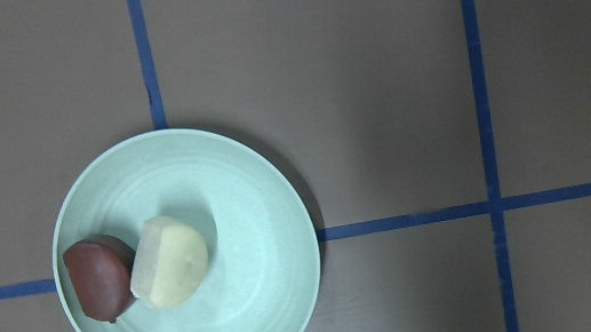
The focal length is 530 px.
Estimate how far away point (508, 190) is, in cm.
41.0
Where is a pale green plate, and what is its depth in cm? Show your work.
Pixel: (247, 315)
Opposite edges: (70, 319), (302, 203)
Apparent size = sqrt((302 - 70)^2 + (319 - 203)^2) = 259 px
Actual size ≈ 20.1 cm
Distance from the camera = focal length * actual size / apparent size = 530 * 20.1 / 259 = 41.1 cm
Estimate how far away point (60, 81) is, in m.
0.404
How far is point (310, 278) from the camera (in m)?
0.402
